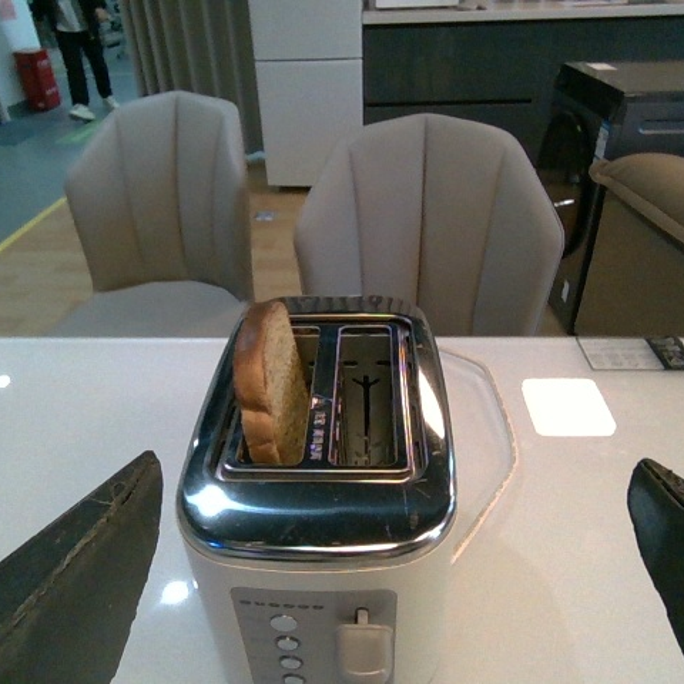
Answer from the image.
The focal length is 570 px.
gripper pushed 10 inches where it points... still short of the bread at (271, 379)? no
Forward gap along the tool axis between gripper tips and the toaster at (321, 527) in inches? 4.7 inches
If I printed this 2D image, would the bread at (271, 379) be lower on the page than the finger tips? no
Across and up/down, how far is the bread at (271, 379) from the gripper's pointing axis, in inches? left: 2.1 inches, down: 4.6 inches
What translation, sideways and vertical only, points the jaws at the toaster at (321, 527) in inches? left: 0.8 inches, down: 5.6 inches
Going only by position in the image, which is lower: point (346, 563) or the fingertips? point (346, 563)
